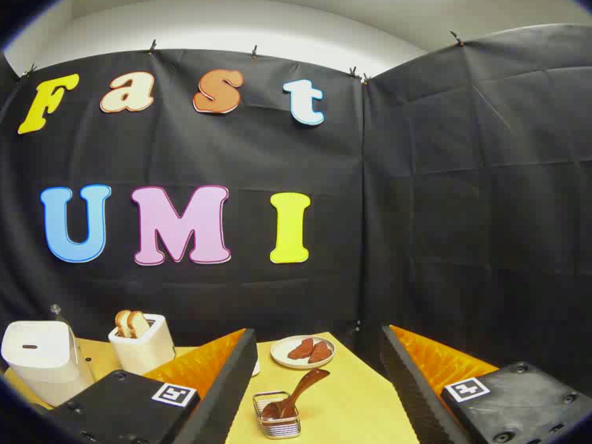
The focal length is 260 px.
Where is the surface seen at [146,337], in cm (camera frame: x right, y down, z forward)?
(-38.9, 33.1, 49.9)

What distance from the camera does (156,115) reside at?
803 mm

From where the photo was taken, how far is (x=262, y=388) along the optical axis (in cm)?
50.8

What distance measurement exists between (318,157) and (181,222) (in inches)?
25.49

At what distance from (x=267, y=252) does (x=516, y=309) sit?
3.018 ft

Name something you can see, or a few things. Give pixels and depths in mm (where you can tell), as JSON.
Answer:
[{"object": "plate", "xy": [301, 351], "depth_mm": 690}, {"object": "chopstick holder", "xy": [276, 415]}]

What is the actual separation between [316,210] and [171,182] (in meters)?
0.600

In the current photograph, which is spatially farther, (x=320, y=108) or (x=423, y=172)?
(x=320, y=108)

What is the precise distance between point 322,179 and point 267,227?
1.128 ft

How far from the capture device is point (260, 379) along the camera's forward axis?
0.553m

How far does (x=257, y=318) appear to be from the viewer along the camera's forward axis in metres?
0.942

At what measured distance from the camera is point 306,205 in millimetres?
1051

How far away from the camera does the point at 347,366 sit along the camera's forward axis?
0.604 meters

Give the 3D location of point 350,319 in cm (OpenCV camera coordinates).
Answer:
(25.3, 53.1, 111.4)

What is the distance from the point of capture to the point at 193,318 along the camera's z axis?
845 millimetres

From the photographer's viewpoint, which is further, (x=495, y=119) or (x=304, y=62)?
(x=304, y=62)

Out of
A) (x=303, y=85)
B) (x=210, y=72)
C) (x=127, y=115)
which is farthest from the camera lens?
(x=303, y=85)

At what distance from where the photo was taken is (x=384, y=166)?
1046mm
